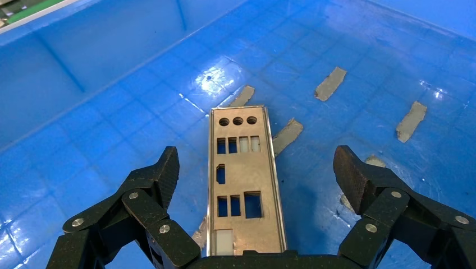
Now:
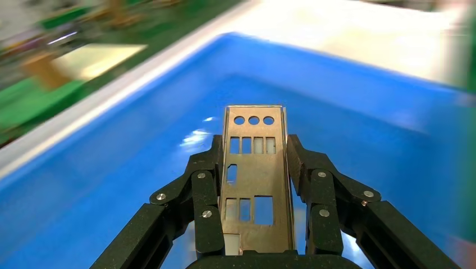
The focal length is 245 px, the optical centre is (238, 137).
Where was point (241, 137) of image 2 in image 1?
moved
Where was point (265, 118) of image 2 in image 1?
moved
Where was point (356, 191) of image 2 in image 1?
on the gripper
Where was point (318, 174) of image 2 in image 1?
on the gripper
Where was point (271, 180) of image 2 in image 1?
moved
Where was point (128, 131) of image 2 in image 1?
[174, 32]
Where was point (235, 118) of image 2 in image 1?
moved
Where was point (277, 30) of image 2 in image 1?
out of view
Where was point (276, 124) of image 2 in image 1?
moved
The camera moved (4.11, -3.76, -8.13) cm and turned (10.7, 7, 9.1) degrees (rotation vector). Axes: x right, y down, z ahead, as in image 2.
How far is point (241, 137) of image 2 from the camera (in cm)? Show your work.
In image 1: it moved, so can't triangulate
Depth by eye: about 17.0 cm
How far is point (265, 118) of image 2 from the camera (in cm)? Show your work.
In image 1: it moved, so can't triangulate
Depth by eye: about 18.1 cm
